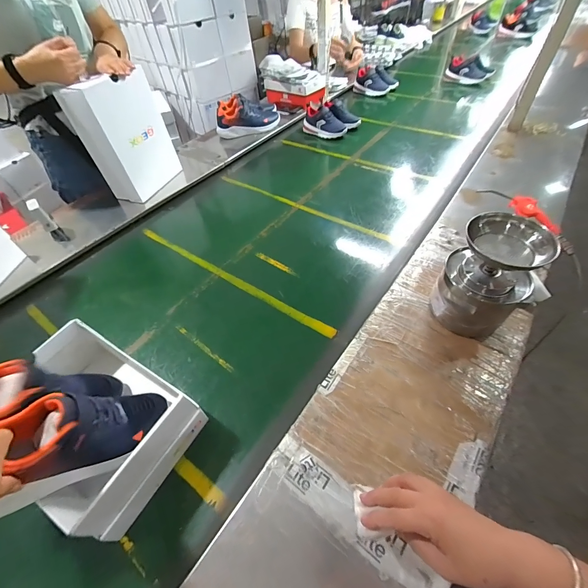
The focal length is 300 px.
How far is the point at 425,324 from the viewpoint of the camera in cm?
61.1

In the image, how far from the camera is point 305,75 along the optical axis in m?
1.444

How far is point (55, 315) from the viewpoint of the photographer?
0.747 metres

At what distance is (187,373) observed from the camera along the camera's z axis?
60.4cm

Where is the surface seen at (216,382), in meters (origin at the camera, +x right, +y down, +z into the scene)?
(-0.151, 0.172, 0.584)

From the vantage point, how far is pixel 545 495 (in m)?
1.022

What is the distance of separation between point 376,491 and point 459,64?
7.235 feet

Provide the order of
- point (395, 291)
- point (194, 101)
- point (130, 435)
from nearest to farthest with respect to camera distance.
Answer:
point (130, 435)
point (395, 291)
point (194, 101)

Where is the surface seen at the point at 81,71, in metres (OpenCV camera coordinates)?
(-0.569, -0.598, 0.803)

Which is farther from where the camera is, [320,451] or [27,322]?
[27,322]

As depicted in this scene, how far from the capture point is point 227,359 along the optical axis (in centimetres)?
61.3

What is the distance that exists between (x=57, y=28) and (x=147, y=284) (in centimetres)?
80.3

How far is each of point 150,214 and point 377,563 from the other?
1034 millimetres

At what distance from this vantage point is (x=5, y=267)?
79.0 cm

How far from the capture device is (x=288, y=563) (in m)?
0.391

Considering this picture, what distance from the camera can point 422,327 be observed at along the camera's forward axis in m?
0.605

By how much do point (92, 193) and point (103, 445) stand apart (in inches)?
39.34

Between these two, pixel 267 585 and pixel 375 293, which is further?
pixel 375 293

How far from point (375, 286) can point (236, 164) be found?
2.552 feet

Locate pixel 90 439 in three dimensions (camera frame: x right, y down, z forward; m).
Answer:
(-0.272, 0.194, 0.400)

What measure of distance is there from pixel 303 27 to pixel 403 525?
2283 mm

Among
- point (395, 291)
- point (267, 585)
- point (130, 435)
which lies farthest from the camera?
point (395, 291)

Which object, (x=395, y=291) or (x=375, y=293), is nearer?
(x=395, y=291)
